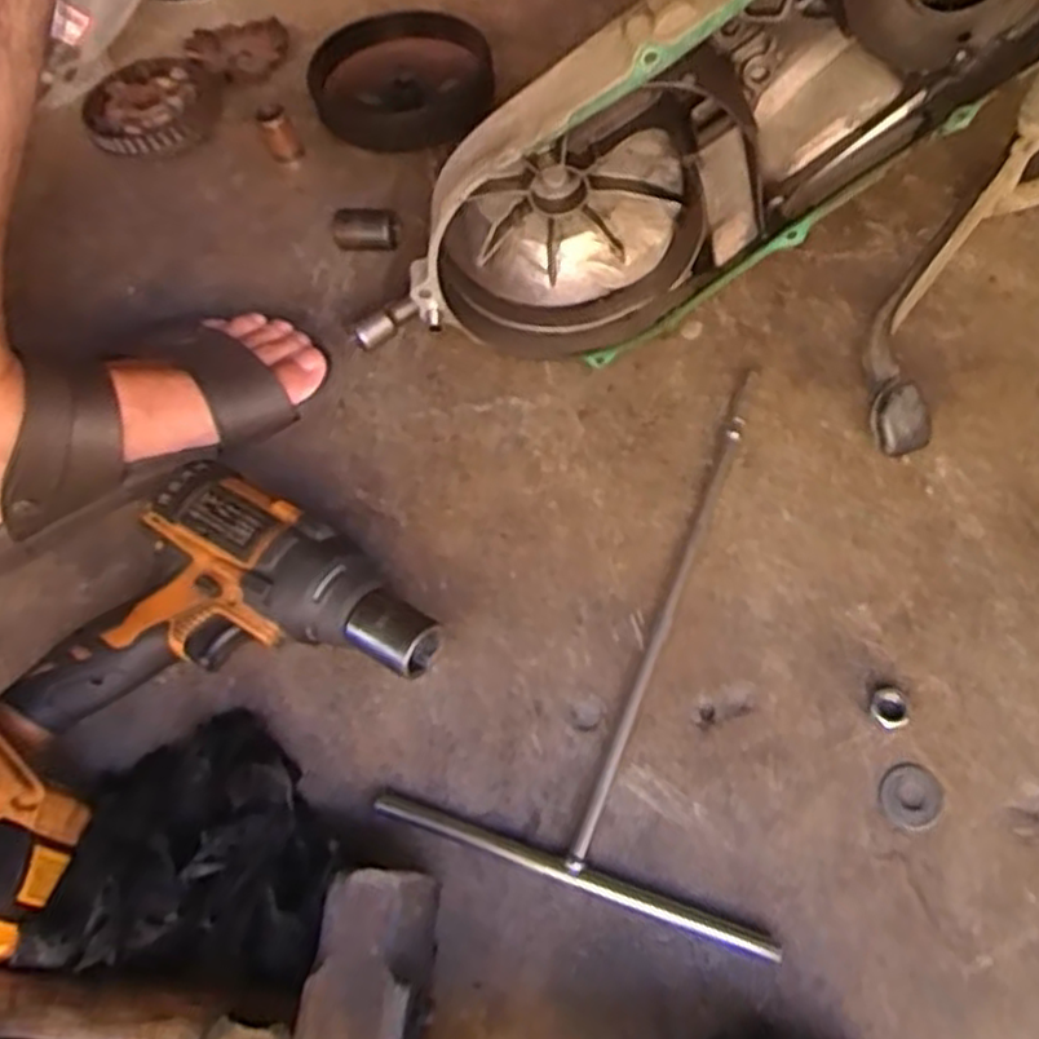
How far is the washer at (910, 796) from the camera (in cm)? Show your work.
Opposite edges: (910, 761), (910, 831)
Physical size ≈ 3.3 cm
Size in the image = 831 - 761 = 70 px
Focal length ≈ 880 px
Distance = focal length × physical size / size in the image = 880 × 3.3 / 70 = 41.5 cm
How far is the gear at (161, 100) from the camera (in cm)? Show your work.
Opposite edges: (82, 106), (222, 106)
Physical size ≈ 11.0 cm
Size in the image = 222 - 82 = 140 px
Distance = focal length × physical size / size in the image = 880 × 11.0 / 140 = 69.1 cm
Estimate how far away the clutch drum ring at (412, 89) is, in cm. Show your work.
Opposite edges: (307, 81), (495, 81)
Physical size ≈ 14.3 cm
Size in the image = 495 - 307 = 188 px
Distance = focal length × physical size / size in the image = 880 × 14.3 / 188 = 66.9 cm
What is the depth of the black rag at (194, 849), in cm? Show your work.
Opposite edges: (25, 923), (322, 921)
Physical size ≈ 13.5 cm
Size in the image = √((322 - 25)² + (923 - 921)²) = 297 px
Distance = focal length × physical size / size in the image = 880 × 13.5 / 297 = 40.0 cm
